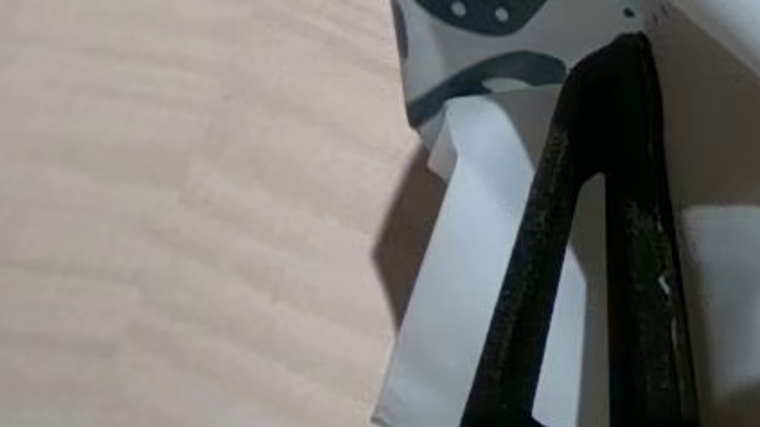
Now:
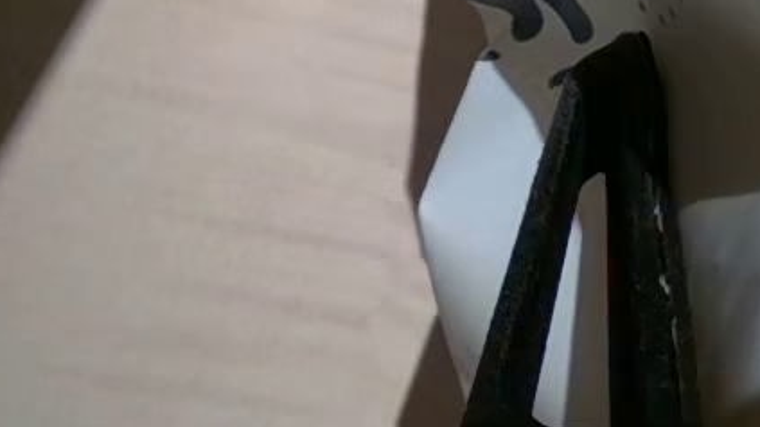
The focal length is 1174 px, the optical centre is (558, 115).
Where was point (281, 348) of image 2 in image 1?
[28, 386]
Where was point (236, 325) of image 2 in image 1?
out of view
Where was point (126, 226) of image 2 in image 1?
out of view
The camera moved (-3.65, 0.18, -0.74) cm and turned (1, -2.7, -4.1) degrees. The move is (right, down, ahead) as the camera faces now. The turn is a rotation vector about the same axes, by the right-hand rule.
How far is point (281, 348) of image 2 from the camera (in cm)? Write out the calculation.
Match in image 1: (28, 386)
Lens distortion: small
With the camera's turn undone = (28, 386) rotated by (-1, 2.7, 4.1) degrees = (73, 366)
Shift in x = 73 - 281 = -208 px
Pixels from centre = 73 - 558 = -485 px
Depth = (focal length × move right - pixels from centre × move ahead) / shift = (1174 × (-3.65) - (-485) × (-0.74)) / (-208) = (-4285.1 - 358.9) / (-208) = -4644 / (-208) = 22.3 cm
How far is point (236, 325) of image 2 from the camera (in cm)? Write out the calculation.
Match in image 1: out of view, so can't triangulate
Depth by eye ≈ 22.2 cm
